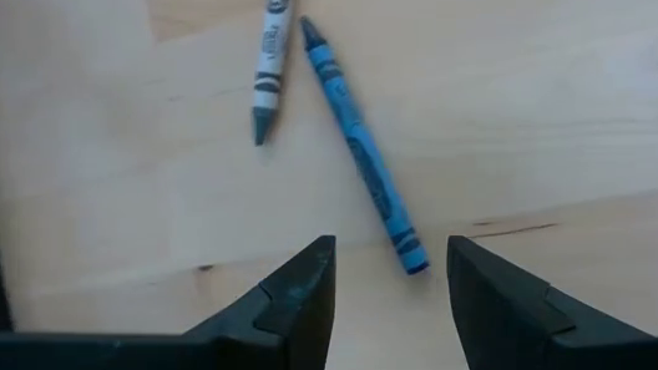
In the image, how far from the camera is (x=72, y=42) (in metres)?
0.175

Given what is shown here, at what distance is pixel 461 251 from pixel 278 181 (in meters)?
0.076

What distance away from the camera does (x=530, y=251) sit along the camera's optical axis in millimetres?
121

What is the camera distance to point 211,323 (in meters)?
0.063

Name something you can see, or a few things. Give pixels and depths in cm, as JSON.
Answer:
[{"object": "grey crayon", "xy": [269, 51], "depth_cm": 14.0}, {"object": "blue crayon", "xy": [363, 146], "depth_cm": 13.1}]

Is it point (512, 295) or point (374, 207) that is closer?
point (512, 295)

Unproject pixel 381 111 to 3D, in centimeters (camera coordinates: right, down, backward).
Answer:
(1.8, -2.4, -13.4)

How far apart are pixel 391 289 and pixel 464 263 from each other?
0.053 meters

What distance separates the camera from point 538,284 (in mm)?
72

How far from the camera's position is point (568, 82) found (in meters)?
0.115

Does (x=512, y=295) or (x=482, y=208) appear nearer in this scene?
(x=512, y=295)

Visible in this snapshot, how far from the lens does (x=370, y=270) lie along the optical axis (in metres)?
0.138

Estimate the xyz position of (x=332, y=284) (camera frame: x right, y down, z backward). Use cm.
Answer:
(0.1, 2.3, -9.2)

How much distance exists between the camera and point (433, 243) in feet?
0.429

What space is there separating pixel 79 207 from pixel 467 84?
0.165 meters

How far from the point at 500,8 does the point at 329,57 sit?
0.055 meters

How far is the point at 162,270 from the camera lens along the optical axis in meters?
0.167

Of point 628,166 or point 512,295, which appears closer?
point 512,295
